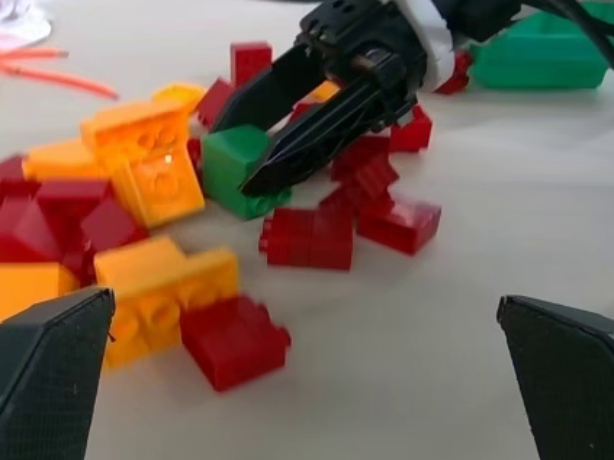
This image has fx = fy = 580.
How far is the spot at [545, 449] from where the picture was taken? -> 0.087m.
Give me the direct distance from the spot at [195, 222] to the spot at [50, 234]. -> 0.078m.
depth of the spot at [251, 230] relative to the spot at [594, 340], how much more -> 0.221m.
